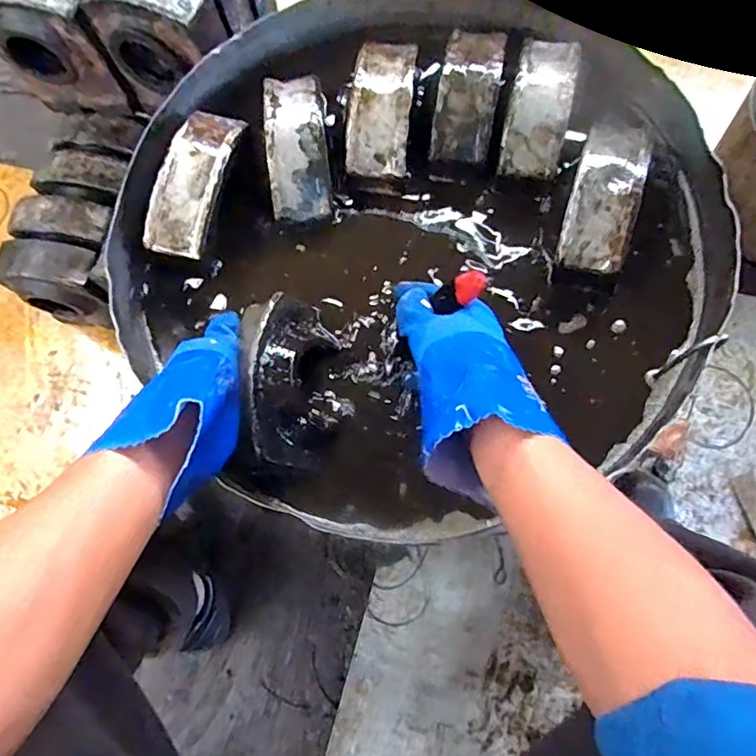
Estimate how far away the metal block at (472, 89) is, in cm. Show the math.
Edges: (477, 33), (457, 162)
Actual size: about 13.4 cm
Apparent size = sqrt((477 - 457)^2 + (162 - 33)^2) = 131 px
Focal length: about 550 px
Depth = focal length * actual size / apparent size = 550 * 13.4 / 131 = 56.3 cm
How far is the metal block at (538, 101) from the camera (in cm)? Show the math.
Edges: (553, 42), (525, 177)
Actual size: about 13.9 cm
Apparent size = sqrt((553 - 525)^2 + (177 - 42)^2) = 138 px
Depth = focal length * actual size / apparent size = 550 * 13.9 / 138 = 55.4 cm
